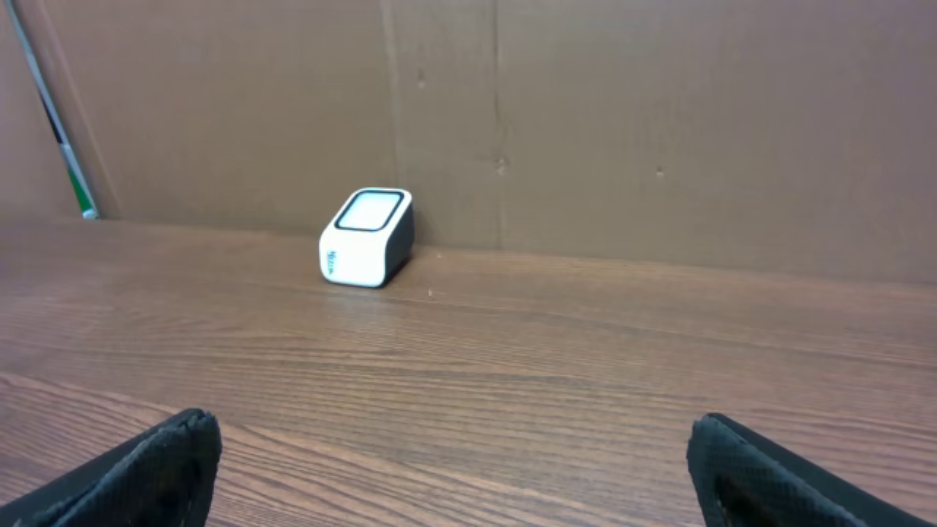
<question>what depth is the white boxy barcode scanner at
I need it in m. Just the number.</question>
<answer>0.558</answer>
<question>teleop here, will the white boxy barcode scanner fit between the pads at 0.23 m open? True or false?</question>
<answer>true</answer>
